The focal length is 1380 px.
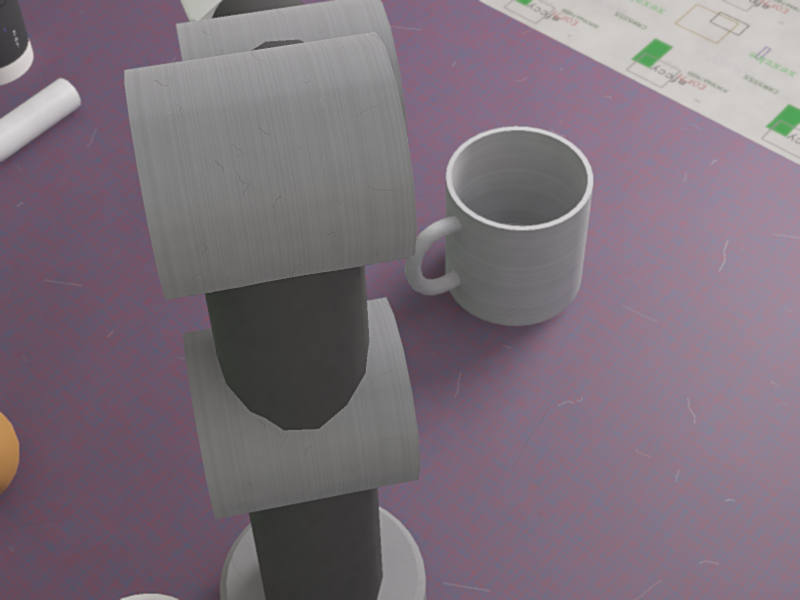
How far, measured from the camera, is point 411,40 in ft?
3.538

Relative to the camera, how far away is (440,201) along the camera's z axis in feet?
3.164

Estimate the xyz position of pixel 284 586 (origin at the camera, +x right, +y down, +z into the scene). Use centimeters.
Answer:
(-5.8, 14.3, 68.6)

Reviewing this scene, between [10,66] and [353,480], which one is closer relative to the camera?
[353,480]

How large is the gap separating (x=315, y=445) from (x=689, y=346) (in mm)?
372

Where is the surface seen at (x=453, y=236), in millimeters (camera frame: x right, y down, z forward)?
(34, -40, 864)

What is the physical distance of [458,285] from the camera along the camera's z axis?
89.1cm

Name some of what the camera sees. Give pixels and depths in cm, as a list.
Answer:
- mug (507, 256): 84.1 cm

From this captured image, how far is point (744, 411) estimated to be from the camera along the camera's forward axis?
0.844 meters

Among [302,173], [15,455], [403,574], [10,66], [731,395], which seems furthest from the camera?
[10,66]

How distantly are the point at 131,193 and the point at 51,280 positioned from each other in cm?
9.2

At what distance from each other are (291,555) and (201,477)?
0.580 ft

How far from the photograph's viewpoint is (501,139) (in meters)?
0.883

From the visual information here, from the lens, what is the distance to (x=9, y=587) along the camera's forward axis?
77.5 cm

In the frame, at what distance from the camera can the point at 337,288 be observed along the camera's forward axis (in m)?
0.521

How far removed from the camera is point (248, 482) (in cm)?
58.2

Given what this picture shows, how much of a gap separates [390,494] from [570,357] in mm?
152

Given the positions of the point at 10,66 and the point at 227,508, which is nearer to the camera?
the point at 227,508
